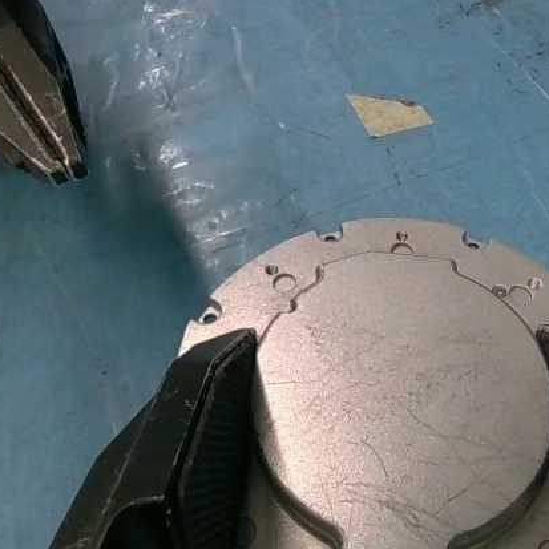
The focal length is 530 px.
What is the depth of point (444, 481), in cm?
8.1
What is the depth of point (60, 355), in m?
0.155
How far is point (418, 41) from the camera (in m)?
0.225
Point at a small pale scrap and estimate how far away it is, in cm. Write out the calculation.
Pixel: (386, 116)
Edges: (358, 115), (432, 123)
Span in pixels = √((432 − 358)² + (123 − 115)²) = 74 px
Physical span ≈ 2.9 cm
Depth = focal length × physical span / span in pixels = 530 × 2.9 / 74 = 20.8 cm
